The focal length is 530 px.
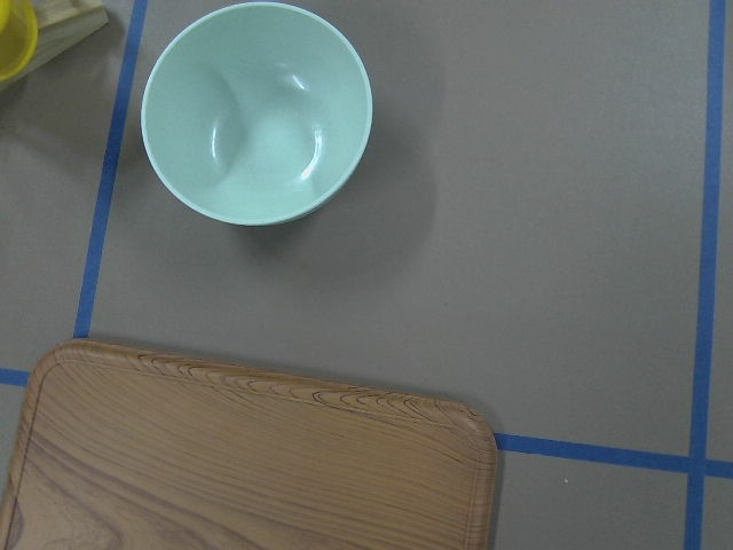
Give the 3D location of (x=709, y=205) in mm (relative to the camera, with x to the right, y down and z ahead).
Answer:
(222, -47, 344)

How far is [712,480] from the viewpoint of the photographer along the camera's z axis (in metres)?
0.321

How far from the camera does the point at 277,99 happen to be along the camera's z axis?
14.08 inches

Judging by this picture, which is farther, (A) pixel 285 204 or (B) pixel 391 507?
(A) pixel 285 204

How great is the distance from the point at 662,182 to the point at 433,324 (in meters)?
0.176

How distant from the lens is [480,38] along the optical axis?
368 mm

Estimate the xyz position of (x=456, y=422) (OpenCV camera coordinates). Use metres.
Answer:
(0.055, 0.088, 0.325)

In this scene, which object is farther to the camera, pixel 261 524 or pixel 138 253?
pixel 138 253

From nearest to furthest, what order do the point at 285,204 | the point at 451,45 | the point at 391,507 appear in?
the point at 391,507 → the point at 285,204 → the point at 451,45

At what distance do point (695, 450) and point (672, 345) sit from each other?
0.065 m

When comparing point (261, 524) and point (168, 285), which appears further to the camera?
point (168, 285)

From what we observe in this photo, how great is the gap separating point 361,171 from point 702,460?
11.00 inches

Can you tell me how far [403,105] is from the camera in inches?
14.33

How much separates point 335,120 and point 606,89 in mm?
184

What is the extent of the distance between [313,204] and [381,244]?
2.65 inches

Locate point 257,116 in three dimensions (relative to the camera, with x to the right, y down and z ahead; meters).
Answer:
(-0.074, -0.109, 0.358)

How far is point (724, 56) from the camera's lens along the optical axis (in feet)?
1.171

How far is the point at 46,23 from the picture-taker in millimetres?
358

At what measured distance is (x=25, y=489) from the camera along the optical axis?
13.12 inches

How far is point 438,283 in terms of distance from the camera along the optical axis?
0.346 metres

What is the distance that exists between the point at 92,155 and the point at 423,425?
0.951 feet

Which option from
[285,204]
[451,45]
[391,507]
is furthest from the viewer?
[451,45]

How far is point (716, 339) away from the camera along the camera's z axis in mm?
332
